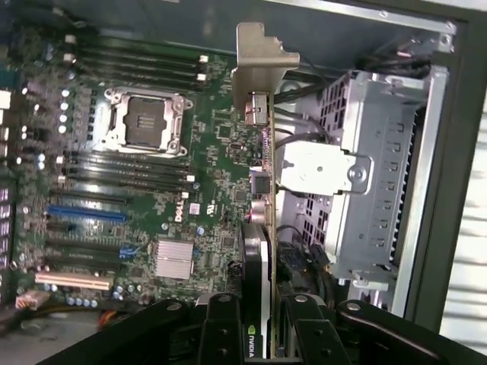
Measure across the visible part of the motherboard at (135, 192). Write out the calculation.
Physical size: about 31.3 cm
Endpoints: (135, 305), (136, 42)
Size in the image = sqrt((136 - 135)^2 + (305 - 42)^2) = 263 px
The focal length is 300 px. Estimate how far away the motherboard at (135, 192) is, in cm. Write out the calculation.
Depth = focal length * physical size / size in the image = 300 * 31.3 / 263 = 35.7 cm
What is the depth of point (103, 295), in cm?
36.4
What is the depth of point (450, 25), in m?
0.21
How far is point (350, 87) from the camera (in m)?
0.28
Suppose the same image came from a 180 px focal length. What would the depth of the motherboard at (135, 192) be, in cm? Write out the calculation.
Depth = focal length * physical size / size in the image = 180 * 31.3 / 263 = 21.4 cm
